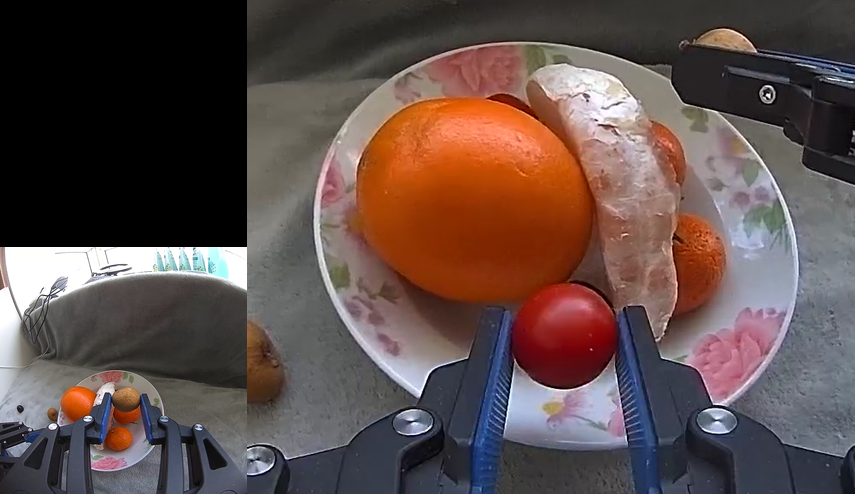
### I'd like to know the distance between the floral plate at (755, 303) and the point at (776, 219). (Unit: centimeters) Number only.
4.0

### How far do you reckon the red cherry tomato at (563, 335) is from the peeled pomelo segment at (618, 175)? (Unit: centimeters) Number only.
6.2

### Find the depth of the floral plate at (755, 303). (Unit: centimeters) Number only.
18.0

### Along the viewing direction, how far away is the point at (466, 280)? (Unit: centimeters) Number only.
15.3

